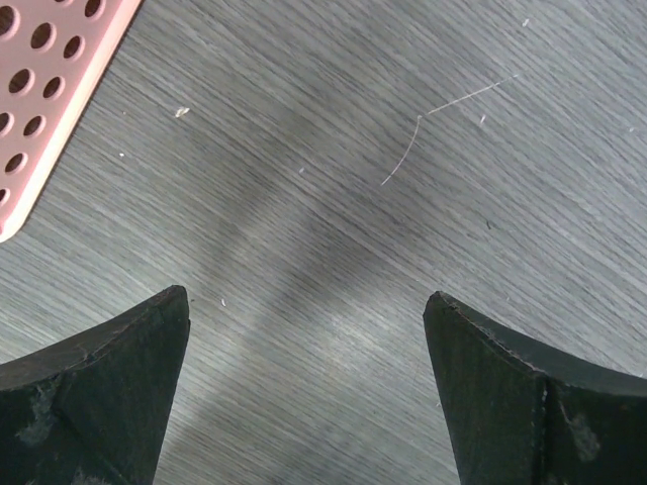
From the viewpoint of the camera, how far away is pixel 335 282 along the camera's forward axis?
178 mm

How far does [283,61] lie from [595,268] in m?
0.149

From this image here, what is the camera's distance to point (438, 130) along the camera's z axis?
16.4 centimetres

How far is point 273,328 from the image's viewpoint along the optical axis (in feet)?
0.597

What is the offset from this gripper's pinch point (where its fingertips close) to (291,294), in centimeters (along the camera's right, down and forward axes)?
(-0.7, 0.1, 2.9)

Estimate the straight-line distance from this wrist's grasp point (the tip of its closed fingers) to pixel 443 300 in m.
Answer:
0.045

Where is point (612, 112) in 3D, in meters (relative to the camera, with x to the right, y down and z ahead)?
(0.107, -0.048, 0.164)

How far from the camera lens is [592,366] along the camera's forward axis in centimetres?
8.4

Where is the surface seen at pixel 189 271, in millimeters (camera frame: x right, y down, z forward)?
(-54, 12, 174)

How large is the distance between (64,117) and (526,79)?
6.56 inches

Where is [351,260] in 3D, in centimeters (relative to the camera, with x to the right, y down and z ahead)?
(1.1, 0.7, 17.6)

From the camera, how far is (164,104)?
15.8cm

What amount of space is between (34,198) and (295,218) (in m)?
0.099

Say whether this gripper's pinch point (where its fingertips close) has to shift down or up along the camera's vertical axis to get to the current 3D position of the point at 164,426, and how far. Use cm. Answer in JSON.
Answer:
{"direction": "down", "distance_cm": 3.4}

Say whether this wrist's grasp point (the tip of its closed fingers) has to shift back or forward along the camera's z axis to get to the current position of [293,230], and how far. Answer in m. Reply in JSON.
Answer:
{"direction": "forward", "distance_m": 0.023}

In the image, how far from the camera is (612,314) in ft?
0.609

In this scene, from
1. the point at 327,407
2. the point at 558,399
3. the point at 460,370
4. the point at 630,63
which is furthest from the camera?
the point at 327,407

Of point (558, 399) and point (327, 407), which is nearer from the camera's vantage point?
point (558, 399)

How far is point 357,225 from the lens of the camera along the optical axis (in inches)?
6.77

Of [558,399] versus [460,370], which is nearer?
[558,399]

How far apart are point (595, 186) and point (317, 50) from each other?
0.118 metres

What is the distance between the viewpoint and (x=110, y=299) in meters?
0.176

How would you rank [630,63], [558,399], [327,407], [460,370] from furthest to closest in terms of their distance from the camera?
[327,407]
[630,63]
[460,370]
[558,399]

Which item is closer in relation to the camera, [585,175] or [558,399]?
[558,399]

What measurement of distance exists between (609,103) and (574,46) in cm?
2.5

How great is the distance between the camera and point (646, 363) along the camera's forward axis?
0.192 meters

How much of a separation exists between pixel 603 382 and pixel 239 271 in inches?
5.17
